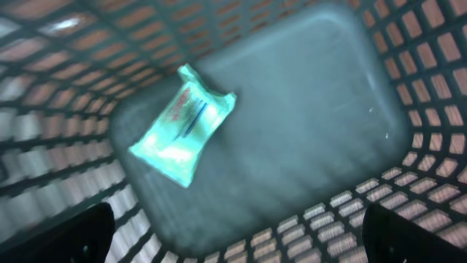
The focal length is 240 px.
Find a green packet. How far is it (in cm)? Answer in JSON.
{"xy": [169, 146], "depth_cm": 29.1}
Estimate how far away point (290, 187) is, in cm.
31.2
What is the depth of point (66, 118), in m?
0.224
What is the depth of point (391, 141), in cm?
30.9
